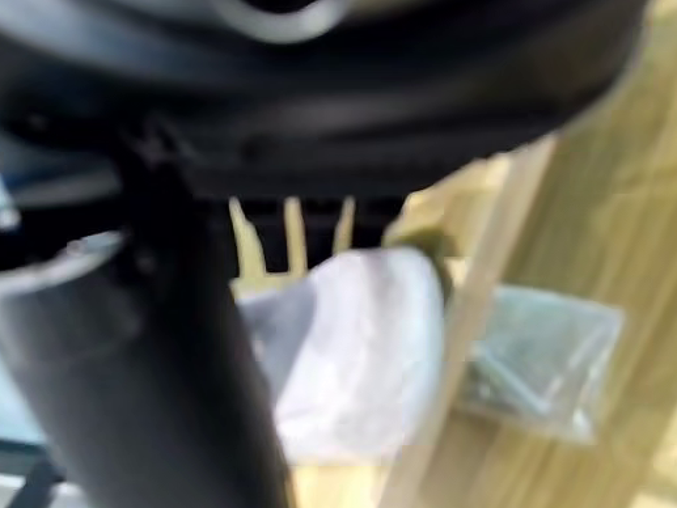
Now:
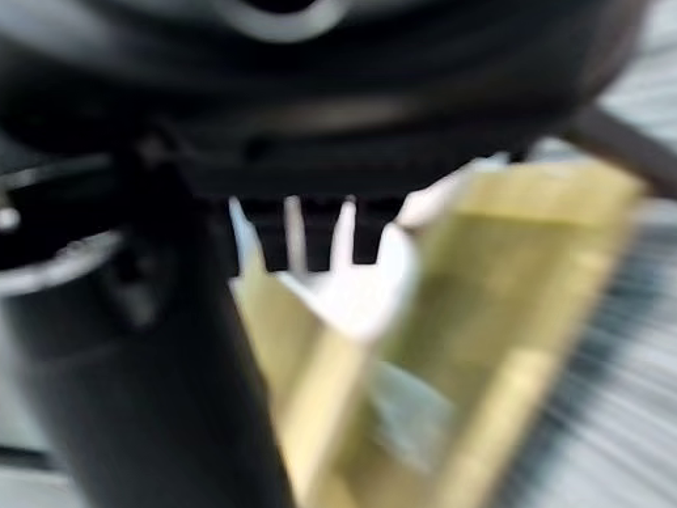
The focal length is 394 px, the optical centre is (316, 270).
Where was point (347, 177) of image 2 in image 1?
on the gripper
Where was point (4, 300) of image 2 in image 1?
on the gripper
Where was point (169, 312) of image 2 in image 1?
on the gripper
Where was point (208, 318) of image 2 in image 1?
on the gripper
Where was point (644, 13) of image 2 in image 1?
on the gripper
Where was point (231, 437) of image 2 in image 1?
on the gripper
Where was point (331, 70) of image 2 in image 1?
on the gripper
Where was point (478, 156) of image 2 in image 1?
on the gripper
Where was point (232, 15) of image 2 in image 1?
on the gripper
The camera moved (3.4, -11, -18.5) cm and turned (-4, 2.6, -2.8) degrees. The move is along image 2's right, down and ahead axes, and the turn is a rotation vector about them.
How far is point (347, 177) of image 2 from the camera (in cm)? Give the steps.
Match in image 1: it moves with the camera, so can't triangulate
Depth by eye ≈ 6.8 cm
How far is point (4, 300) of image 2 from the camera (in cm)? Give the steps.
Match in image 1: it moves with the camera, so can't triangulate
Depth by eye ≈ 4.7 cm
